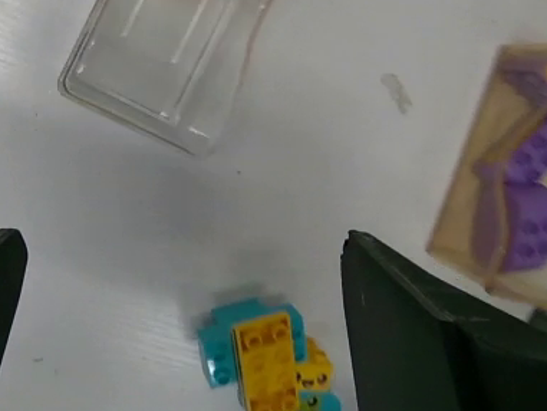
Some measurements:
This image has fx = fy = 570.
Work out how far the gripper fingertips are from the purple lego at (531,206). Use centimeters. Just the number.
31.5
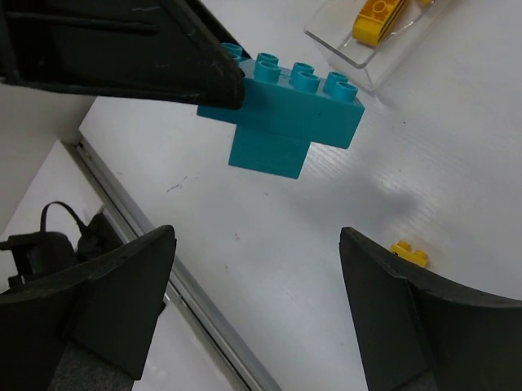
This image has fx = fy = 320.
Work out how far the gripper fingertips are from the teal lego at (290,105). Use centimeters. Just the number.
6.1
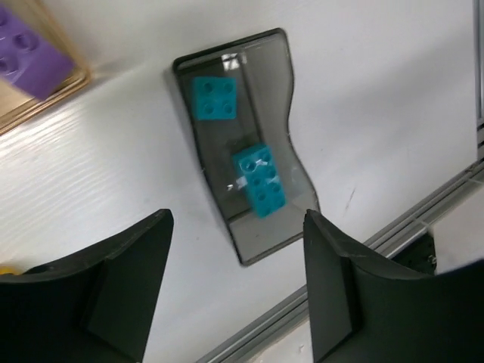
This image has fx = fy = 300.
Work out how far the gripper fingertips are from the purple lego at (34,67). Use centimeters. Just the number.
14.1
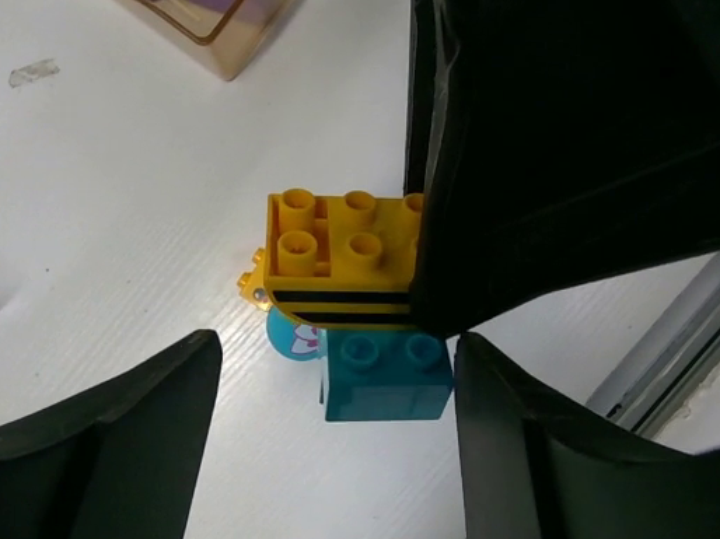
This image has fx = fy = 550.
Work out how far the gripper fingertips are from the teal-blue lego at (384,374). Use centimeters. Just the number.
2.3
